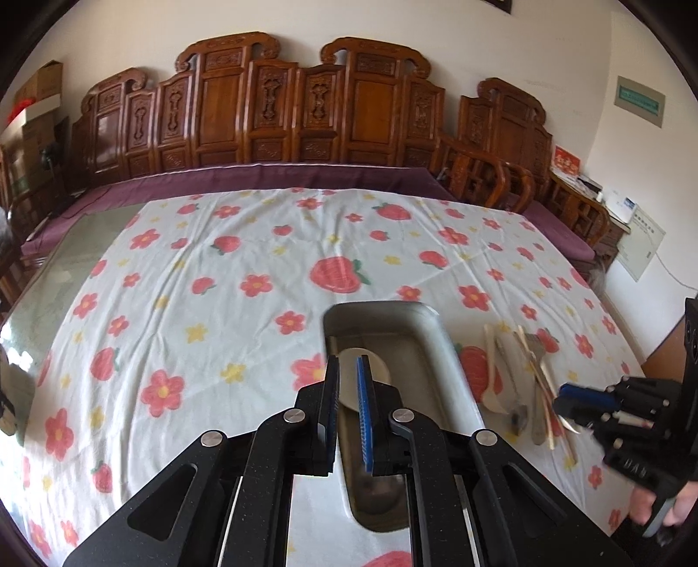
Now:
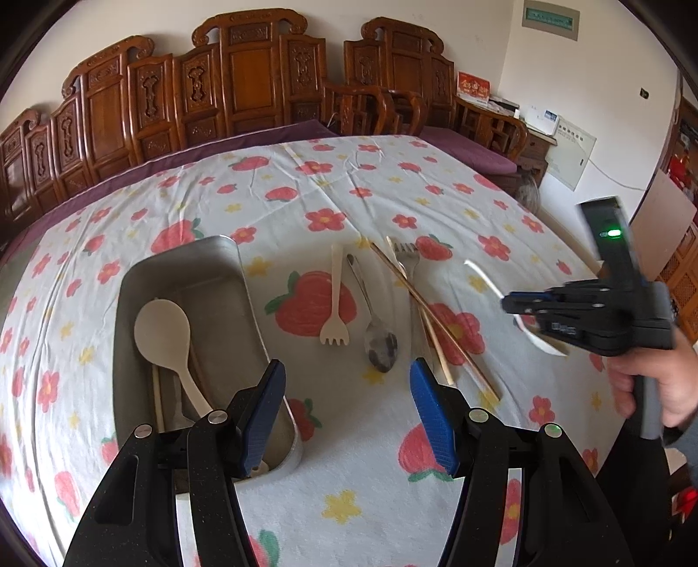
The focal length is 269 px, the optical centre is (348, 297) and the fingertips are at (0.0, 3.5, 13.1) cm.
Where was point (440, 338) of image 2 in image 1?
[550, 415]
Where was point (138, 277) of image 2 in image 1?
[331, 316]
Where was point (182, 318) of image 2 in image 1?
[382, 371]
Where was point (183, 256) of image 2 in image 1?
[379, 309]
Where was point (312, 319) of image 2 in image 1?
[474, 387]
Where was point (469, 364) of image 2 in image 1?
[563, 436]
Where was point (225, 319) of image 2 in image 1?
[406, 375]
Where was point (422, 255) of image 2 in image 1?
[541, 346]
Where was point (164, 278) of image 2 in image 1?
[348, 322]
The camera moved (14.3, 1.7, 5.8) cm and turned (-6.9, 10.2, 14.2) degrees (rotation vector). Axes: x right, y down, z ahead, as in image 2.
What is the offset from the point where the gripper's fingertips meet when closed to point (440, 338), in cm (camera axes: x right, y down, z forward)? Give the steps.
In image 1: (550, 415)
Lens distortion: too large to triangulate
Estimated depth ~ 23.8 cm
Right of the camera ~ 8.5 cm
Down from the camera ~ 3.9 cm
From the fingertips = (right, down, depth) - fingertips = (8.5, 3.9, 23.8) - (0.0, 3.5, 13.1) = (8.5, 0.4, 10.7) cm
Between the fingers? no
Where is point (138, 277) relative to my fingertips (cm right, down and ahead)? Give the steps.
In image 1: (331, 316)
Lens distortion: too large to triangulate
Estimated depth ~ 20.1 cm
Right of the camera ~ -20.4 cm
Down from the camera ~ -1.9 cm
From the fingertips = (right, down, depth) - fingertips = (-20.4, -1.9, 20.1) - (0.0, 3.5, 13.1) = (-20.4, -5.4, 7.0) cm
Between the fingers? no
